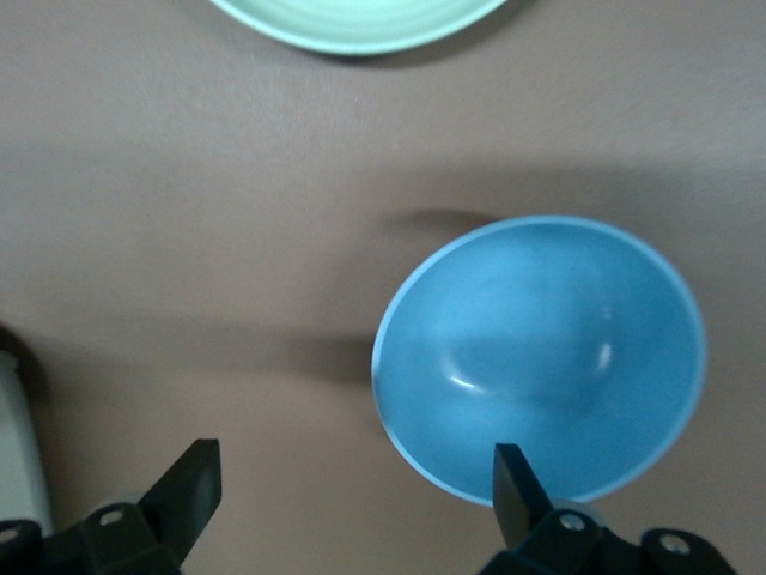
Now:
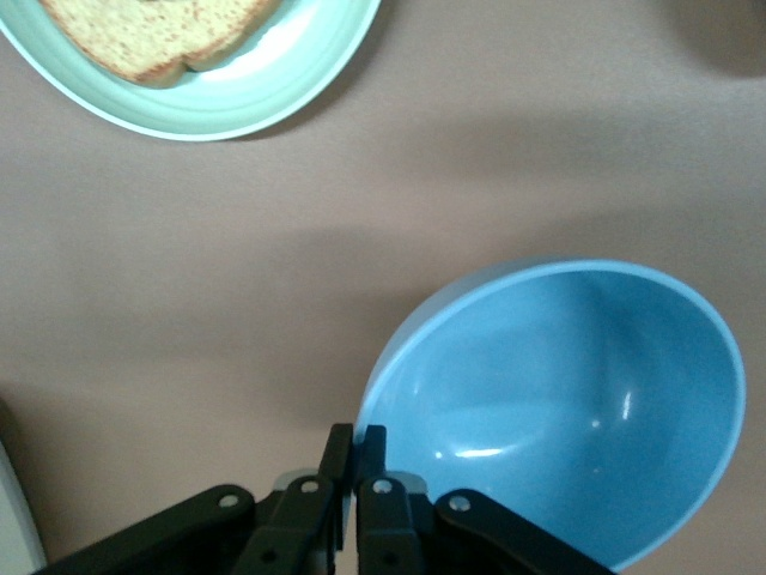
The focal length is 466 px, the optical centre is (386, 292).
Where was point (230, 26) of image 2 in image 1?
out of view
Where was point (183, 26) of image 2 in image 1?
out of view
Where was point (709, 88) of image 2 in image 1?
out of view
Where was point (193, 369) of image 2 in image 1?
[266, 343]
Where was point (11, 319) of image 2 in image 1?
[60, 259]
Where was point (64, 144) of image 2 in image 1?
[160, 50]
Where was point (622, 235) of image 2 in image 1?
out of view
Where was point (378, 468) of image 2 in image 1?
on the gripper
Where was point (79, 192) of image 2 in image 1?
[168, 111]
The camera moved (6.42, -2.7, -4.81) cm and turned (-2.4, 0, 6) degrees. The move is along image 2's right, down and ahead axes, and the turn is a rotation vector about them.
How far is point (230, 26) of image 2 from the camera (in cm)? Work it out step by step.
In image 1: out of view, so can't triangulate
Depth ≈ 21.4 cm
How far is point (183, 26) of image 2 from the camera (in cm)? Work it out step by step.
In image 1: out of view, so can't triangulate
Depth ≈ 21.5 cm
